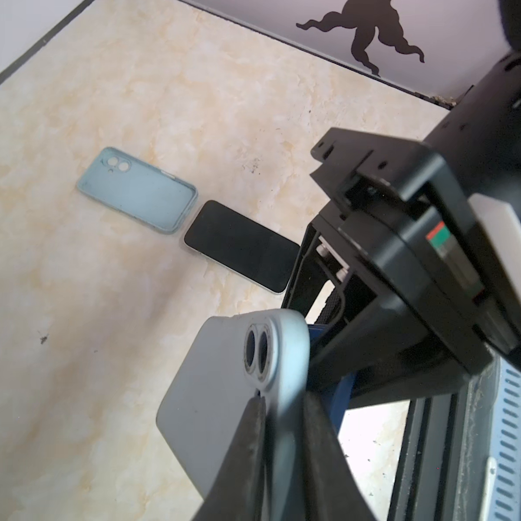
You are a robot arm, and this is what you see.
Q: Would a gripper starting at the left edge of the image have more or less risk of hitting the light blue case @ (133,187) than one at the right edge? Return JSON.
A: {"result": "more"}
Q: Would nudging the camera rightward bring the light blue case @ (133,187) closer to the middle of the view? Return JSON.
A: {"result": "no"}
